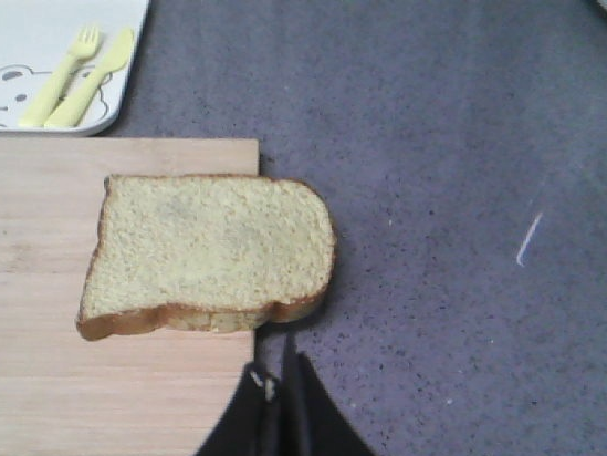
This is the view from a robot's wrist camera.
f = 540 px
* **hand lateral shift for the bread:** left 0.032 m
* **range to the wooden cutting board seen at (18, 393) from gripper tips:** 0.209 m
* **fingertip plane to the bread:** 0.198 m
